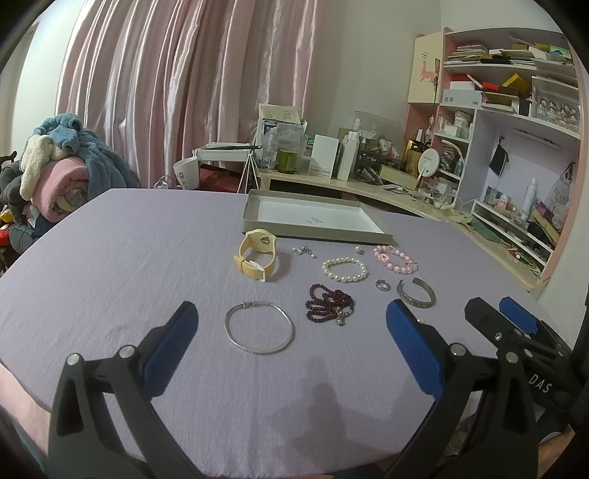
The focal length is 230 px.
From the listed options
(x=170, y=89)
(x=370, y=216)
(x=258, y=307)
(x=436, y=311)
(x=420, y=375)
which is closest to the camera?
(x=420, y=375)

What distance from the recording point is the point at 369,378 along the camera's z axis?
18.2 centimetres

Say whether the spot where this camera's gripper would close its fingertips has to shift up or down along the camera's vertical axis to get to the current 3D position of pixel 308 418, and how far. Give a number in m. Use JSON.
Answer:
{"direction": "down", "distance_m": 0.110}

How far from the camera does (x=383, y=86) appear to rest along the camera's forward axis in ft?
3.596

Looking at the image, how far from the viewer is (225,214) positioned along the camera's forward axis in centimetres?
45.8

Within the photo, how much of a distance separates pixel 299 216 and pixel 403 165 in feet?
3.565

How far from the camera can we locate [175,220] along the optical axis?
0.402m

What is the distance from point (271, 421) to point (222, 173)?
0.988m

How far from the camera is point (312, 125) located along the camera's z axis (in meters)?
1.176

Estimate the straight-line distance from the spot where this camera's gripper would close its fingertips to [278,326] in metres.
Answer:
0.115

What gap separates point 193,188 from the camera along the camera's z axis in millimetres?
765

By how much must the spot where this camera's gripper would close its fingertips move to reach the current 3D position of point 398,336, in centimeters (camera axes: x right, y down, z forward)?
(5.0, 1.1, -3.7)

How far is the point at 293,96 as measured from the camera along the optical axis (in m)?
1.052

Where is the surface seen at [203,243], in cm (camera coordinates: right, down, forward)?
(-14.7, 0.4, 34.8)

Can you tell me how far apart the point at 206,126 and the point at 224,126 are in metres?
0.120

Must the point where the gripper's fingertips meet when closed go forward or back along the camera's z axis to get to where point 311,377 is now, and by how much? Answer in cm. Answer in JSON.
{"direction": "forward", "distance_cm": 4.8}

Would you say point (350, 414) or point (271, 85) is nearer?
point (350, 414)

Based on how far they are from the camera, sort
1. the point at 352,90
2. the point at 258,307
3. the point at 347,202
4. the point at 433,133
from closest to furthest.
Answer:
1. the point at 258,307
2. the point at 347,202
3. the point at 433,133
4. the point at 352,90

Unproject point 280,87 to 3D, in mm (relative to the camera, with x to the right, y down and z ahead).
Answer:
(-72, -840, 1039)

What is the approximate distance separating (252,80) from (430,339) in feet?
4.317

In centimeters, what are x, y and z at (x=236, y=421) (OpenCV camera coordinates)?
(-4.4, 14.1, 13.0)

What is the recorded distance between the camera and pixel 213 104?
0.987 meters

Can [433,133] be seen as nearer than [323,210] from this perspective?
No

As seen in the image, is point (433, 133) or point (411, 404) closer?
point (411, 404)

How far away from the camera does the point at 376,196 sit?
0.902 meters

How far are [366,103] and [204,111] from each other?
37.16 inches

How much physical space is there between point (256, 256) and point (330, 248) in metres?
0.136
